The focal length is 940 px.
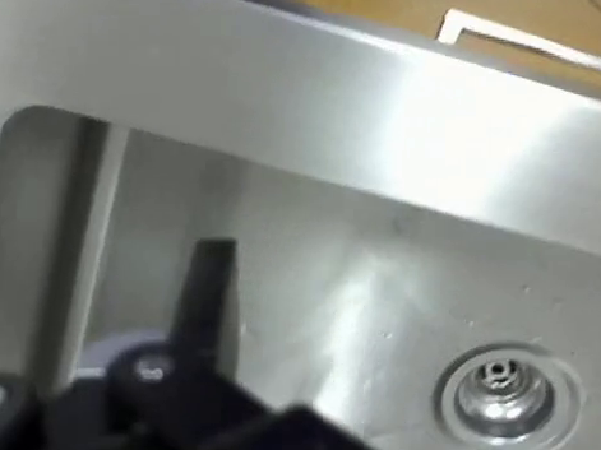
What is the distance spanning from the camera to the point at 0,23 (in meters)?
0.437

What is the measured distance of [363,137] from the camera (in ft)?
1.500

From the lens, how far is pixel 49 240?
0.590 m

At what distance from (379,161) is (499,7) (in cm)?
42.3

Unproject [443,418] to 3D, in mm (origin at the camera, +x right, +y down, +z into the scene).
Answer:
(129, 175, 856)

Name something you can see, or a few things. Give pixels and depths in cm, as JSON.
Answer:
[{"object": "round drain", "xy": [505, 403], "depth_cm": 84.6}]

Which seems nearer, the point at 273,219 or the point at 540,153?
the point at 540,153

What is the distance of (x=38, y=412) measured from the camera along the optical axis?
0.363 ft

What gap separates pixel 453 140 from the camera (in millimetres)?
458

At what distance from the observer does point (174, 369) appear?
116 mm

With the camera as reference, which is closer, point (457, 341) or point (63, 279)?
point (63, 279)

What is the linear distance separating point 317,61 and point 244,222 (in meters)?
0.348

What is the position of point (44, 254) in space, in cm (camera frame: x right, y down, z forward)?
(-15.9, 1.8, 58.6)

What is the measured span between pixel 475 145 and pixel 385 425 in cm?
45.8

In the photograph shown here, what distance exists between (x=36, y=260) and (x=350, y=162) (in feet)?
0.744

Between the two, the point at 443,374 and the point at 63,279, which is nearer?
the point at 63,279

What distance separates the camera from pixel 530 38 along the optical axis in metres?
0.558

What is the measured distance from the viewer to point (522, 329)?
81.1cm
